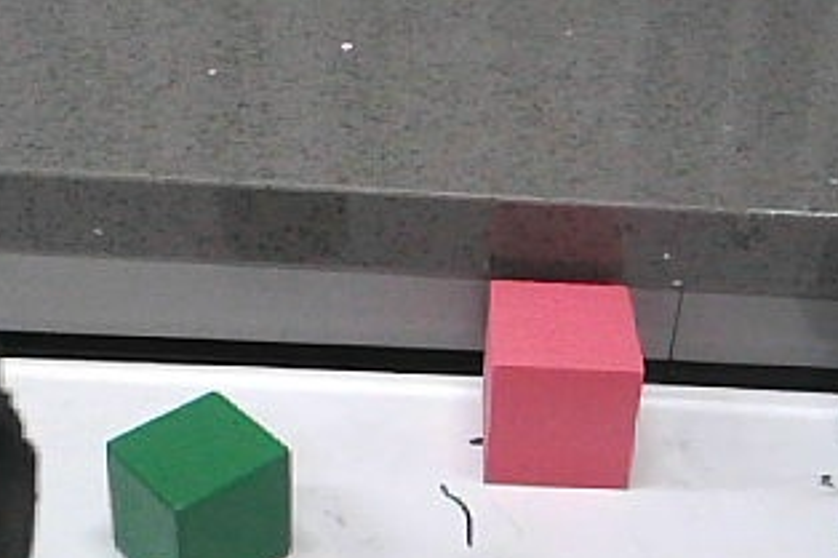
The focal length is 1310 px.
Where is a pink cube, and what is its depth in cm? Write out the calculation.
Location: (561, 377)
Endpoints: (559, 483), (566, 283)
Size in pixels = sqrt((566 - 559)**2 + (483 - 283)**2) = 200 px
True size ~ 8.1 cm
Depth = focal length * true size / size in pixels = 1310 * 8.1 / 200 = 53.1 cm
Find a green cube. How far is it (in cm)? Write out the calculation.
Location: (198, 479)
Endpoints: (116, 543), (290, 456)
Size in pixels = sqrt((290 - 116)**2 + (543 - 456)**2) = 195 px
True size ~ 7.4 cm
Depth = focal length * true size / size in pixels = 1310 * 7.4 / 195 = 49.7 cm
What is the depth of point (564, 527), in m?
0.514
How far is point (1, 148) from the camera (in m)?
0.564
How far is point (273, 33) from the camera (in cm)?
69.4
